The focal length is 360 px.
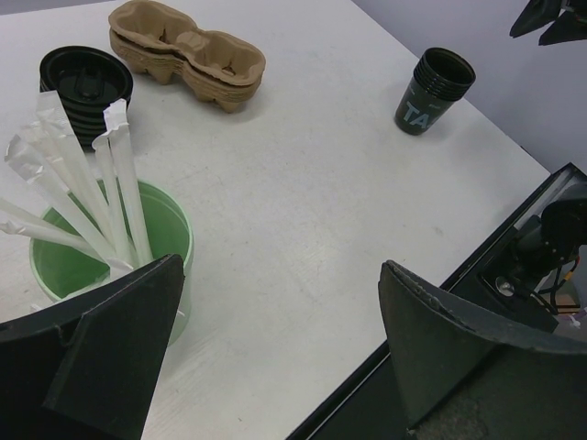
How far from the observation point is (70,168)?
23.5 cm

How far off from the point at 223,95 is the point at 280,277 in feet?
0.860

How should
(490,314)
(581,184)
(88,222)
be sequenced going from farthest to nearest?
(581,184), (88,222), (490,314)

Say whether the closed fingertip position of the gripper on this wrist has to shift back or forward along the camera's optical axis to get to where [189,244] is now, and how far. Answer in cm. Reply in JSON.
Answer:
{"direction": "forward", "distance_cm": 10.9}

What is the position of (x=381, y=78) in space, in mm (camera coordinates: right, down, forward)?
(174, -284, 700)

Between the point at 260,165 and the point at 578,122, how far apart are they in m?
0.612

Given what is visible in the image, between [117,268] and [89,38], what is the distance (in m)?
0.464

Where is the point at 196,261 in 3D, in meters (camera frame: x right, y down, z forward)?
(-0.110, 0.043, 0.416)

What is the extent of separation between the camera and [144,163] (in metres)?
0.465

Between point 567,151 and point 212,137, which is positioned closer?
point 212,137

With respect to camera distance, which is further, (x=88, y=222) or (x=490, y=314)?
(x=88, y=222)

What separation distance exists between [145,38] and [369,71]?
0.419m

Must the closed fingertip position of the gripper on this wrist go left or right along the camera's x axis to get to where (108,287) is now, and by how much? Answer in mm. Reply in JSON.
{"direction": "left", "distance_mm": 49}

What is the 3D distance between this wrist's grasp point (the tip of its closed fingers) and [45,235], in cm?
16.9

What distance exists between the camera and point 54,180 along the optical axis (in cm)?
22.5

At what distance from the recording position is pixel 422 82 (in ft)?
1.793

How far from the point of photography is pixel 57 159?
229 mm

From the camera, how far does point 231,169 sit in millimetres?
496

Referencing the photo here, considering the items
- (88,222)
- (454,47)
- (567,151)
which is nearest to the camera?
(88,222)

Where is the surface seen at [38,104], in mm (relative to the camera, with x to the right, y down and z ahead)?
(-148, -70, 209)

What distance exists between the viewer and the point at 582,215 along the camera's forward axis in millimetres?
433

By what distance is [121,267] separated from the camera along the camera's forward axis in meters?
0.266

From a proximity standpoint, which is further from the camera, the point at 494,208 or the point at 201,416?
the point at 494,208

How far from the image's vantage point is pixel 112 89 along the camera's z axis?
1.372ft

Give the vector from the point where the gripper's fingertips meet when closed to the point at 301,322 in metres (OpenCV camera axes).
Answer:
(0.016, 0.095, 0.263)

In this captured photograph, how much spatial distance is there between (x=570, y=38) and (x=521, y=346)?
55.0 centimetres

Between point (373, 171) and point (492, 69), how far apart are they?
404mm
